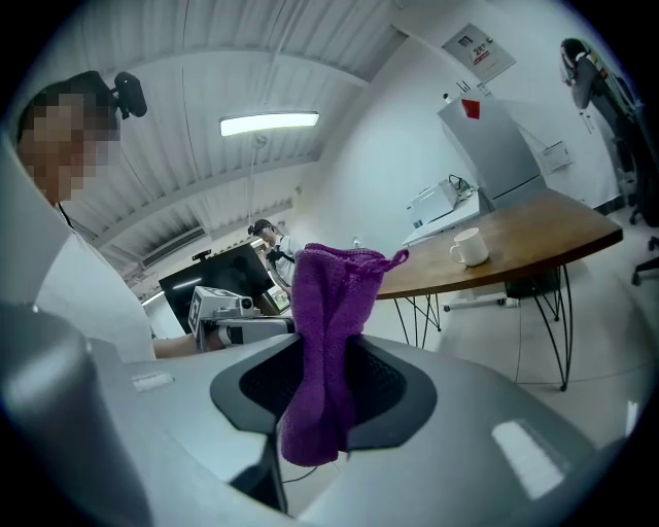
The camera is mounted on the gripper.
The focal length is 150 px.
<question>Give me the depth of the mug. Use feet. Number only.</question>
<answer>1.2</answer>
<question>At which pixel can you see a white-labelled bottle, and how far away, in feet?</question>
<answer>Not visible</answer>
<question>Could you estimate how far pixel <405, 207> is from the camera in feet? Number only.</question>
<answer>7.1</answer>
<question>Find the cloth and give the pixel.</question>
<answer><324, 346></answer>
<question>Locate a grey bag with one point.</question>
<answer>No grey bag in this image</answer>
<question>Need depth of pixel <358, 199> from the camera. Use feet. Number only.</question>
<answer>9.0</answer>
